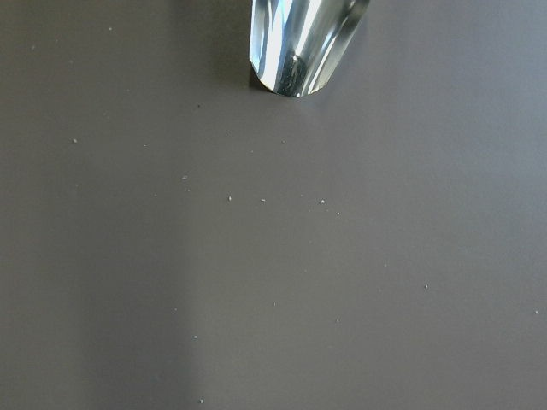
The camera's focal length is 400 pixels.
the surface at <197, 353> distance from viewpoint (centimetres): 34.1
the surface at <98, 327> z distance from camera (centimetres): 33.5
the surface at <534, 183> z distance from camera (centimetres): 36.6
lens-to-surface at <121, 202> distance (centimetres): 33.6
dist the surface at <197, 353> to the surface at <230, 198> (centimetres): 13.7
